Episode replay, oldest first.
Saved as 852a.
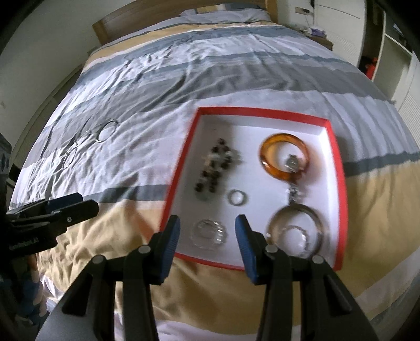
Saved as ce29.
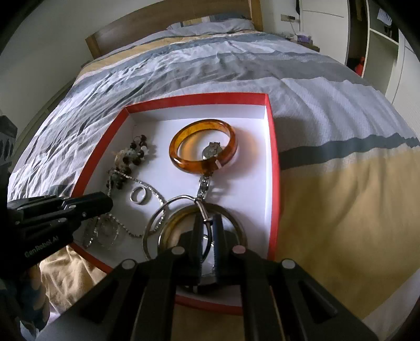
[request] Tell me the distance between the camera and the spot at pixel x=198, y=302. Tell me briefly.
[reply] Estimated at 3.0 inches.
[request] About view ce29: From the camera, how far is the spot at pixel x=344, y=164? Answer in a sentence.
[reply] The camera is 5.0 inches from the spot at pixel x=344, y=164.
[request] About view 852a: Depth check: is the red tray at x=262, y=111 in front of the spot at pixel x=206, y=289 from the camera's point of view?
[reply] No
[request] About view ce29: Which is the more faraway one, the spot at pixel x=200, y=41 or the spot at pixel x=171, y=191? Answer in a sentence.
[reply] The farther one is the spot at pixel x=200, y=41.
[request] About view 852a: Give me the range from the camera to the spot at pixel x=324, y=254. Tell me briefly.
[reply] Close to 5.5 inches.
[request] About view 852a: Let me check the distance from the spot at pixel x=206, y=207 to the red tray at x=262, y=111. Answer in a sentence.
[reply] I'd say 6.1 inches.
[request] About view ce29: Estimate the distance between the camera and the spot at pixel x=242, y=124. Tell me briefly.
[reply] Close to 7.4 inches.
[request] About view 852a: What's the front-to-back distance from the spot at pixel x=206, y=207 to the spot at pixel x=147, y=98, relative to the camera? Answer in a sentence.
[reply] The spot at pixel x=147, y=98 is farther by 5.7 inches.
